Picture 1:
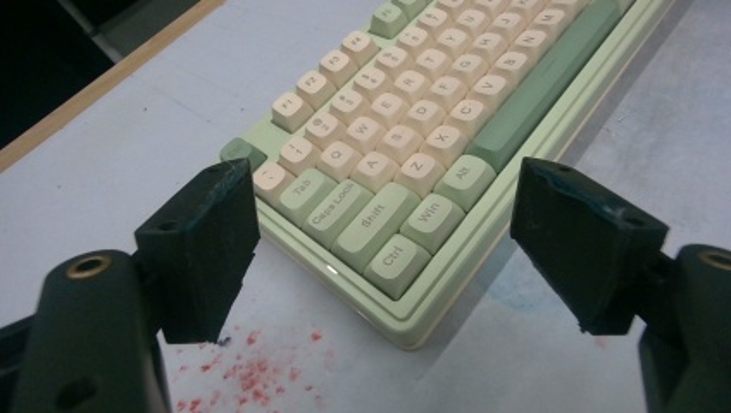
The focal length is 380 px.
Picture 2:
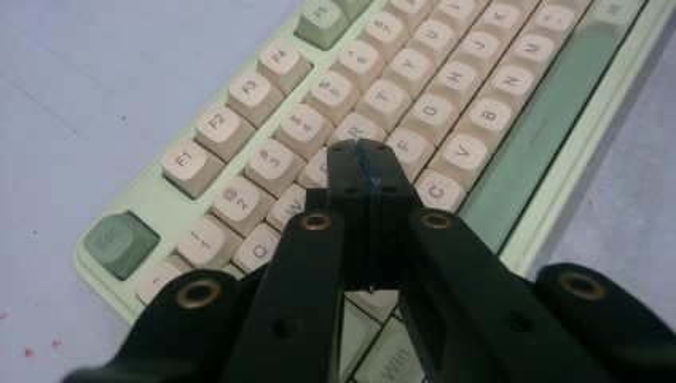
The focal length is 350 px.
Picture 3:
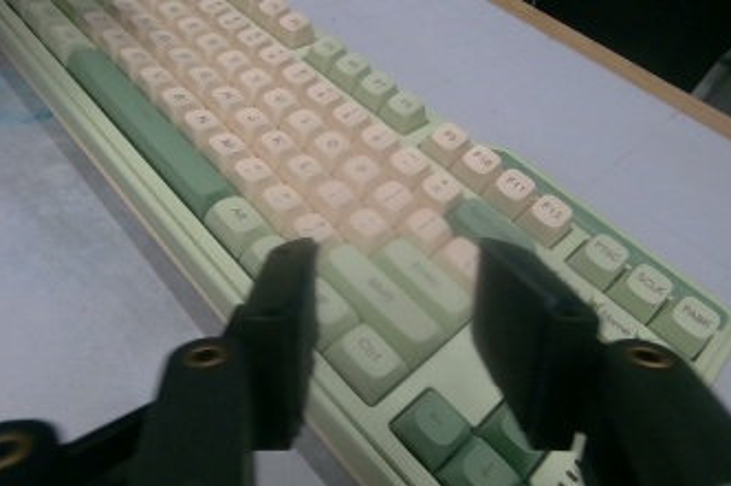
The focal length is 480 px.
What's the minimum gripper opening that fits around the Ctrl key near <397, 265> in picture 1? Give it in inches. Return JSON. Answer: {"estimate_in": 0.9}
